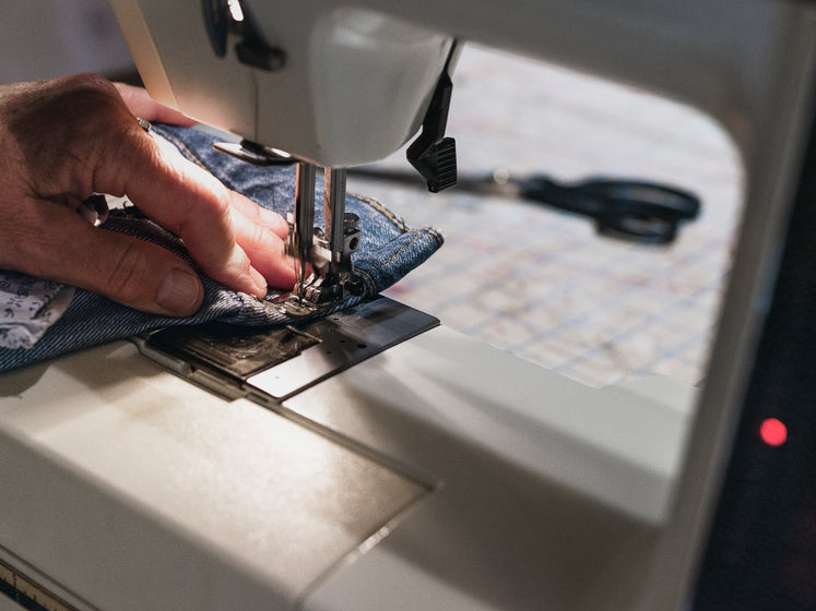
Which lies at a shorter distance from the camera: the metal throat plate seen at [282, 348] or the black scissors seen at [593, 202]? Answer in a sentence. That's the metal throat plate.
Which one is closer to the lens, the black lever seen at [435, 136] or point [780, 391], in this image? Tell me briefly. Point [780, 391], I think.
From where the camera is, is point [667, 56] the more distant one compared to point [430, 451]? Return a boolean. False
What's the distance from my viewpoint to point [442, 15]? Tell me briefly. Depth: 16.5 inches.
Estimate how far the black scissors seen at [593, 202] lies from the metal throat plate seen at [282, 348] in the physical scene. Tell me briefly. 14.5 inches or so.
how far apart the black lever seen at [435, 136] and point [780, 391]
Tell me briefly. Straight line: 5.8 inches.
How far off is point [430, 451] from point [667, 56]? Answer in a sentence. My estimate is 5.5 inches.
